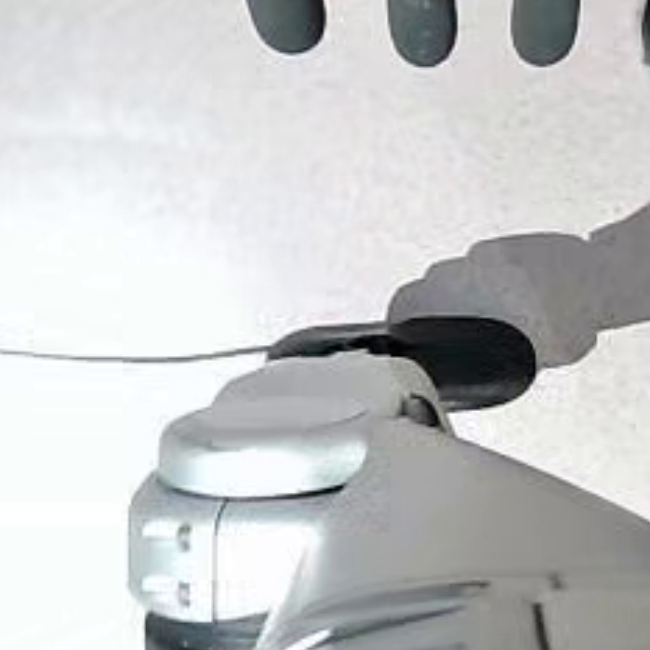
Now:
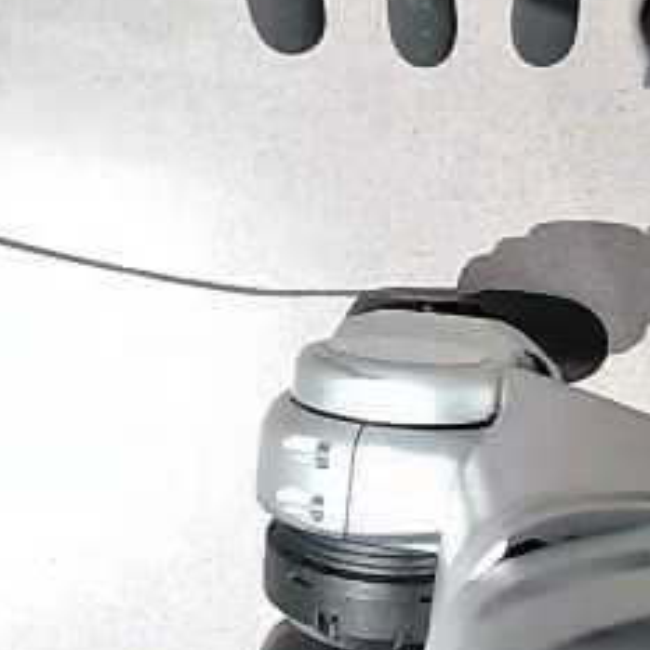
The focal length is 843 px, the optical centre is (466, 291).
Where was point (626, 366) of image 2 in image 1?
[563, 380]
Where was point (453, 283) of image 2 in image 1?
[373, 324]
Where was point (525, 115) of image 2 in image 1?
[429, 147]
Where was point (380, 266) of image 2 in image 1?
[297, 316]
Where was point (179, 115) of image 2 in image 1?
[74, 185]
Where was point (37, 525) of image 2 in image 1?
out of view
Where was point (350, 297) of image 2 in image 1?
[269, 350]
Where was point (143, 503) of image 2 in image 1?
[78, 585]
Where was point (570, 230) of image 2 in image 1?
[487, 258]
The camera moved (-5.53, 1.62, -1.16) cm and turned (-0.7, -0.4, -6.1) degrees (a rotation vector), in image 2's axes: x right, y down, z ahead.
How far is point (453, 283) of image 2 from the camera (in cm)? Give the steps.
In image 1: (373, 324)
Lens distortion: small
Corrected for the turn = (373, 324) rotated by (0.7, 0.4, 6.1) degrees = (377, 304)
Disparity in x = 377 − 453 = -76 px
Pixels from centre = 377 − 466 = -89 px
Depth = (focal length × move right − pixels from centre × move ahead) / disparity = (843 × (-5.53) − (-89) × (-1.16)) / (-76) = (-4661.79 − 103.24) / (-76) = -4765.03 / (-76) = 62.7 cm
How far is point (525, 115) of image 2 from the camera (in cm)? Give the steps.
In image 1: (429, 147)
Lens distortion: small
Corrected for the turn = (429, 147) rotated by (0.7, 0.4, 6.1) degrees = (451, 134)
Disparity in x = 451 − 525 = -74 px
Pixels from centre = 451 − 466 = -15 px
Depth = (focal length × move right − pixels from centre × move ahead) / disparity = (843 × (-5.53) − (-15) × (-1.16)) / (-74) = (-4661.79 − 17.4) / (-74) = -4679.19 / (-74) = 63.2 cm
